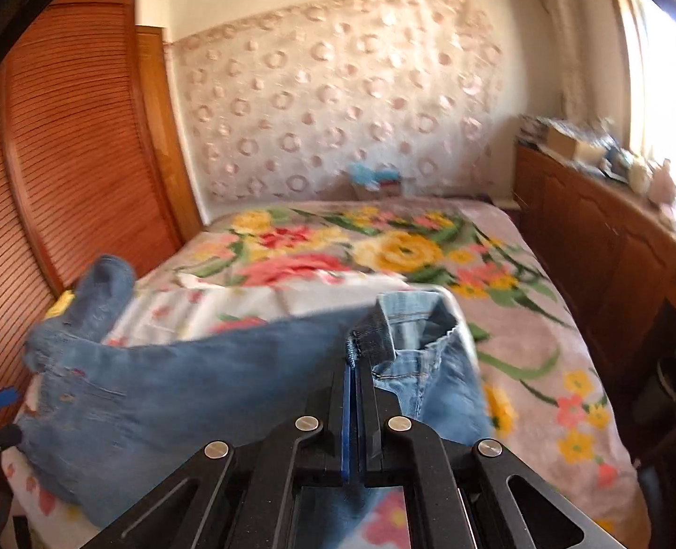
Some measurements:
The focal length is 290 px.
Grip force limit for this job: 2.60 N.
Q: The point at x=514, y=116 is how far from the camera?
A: about 1.456 metres
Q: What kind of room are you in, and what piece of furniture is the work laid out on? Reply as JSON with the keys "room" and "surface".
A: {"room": "bedroom", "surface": "bed with a floral cover"}
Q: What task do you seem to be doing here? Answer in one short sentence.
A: I seem to be handling a pair of jeans, perhaps to fold or straighten them.
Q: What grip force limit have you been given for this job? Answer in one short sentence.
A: The grip force limit is 2.60 N.
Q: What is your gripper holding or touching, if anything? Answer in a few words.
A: Part of a blue denim garment.
